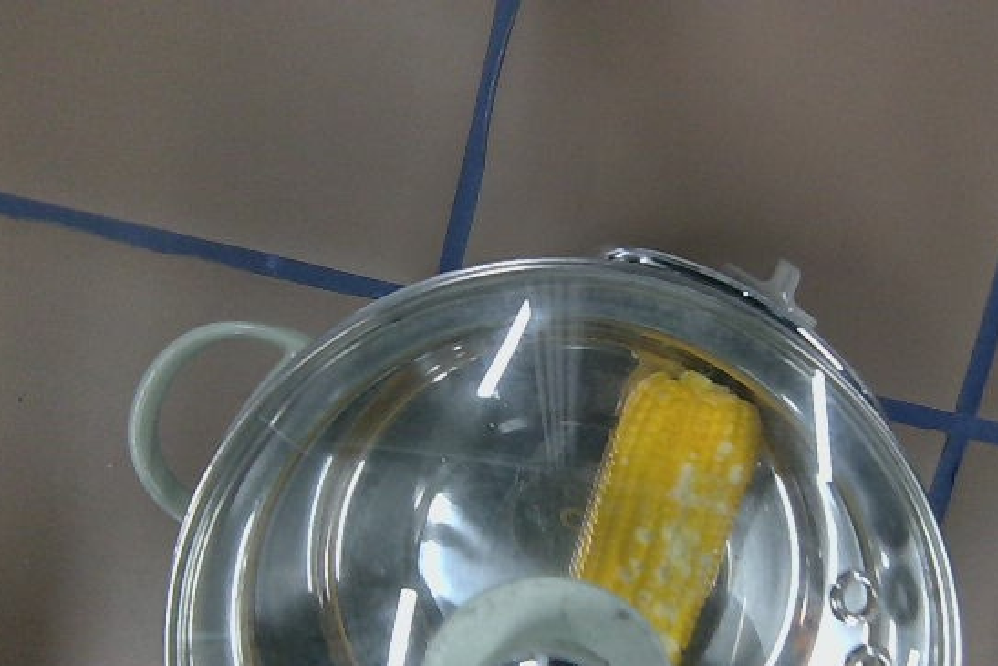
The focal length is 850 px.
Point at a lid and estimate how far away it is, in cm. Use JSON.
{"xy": [398, 519], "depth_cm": 33.9}
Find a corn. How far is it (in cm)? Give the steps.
Position in the image: (683, 451)
Endpoints: (595, 487), (729, 534)
Apparent span = sqrt((729 - 595)^2 + (534 - 487)^2) = 142 px
Real span ≈ 5.1 cm
Depth = focal length * real span / apparent span = 850 * 5.1 / 142 = 30.5 cm
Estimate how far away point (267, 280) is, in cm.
38.3
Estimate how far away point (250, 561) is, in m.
0.28
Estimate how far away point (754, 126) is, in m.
0.37
